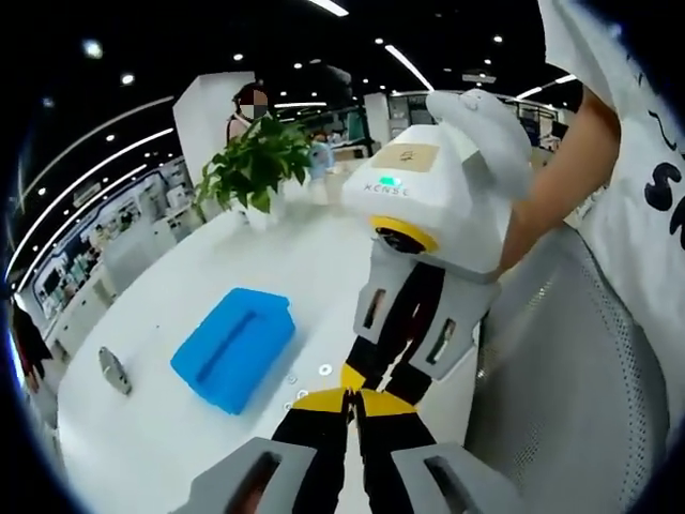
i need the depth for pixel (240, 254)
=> 55.2 centimetres
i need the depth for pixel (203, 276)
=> 50.0 centimetres
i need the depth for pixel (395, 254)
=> 13.9 centimetres
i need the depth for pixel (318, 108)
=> 408.3 centimetres
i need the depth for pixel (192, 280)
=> 50.2 centimetres
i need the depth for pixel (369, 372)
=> 13.3 centimetres
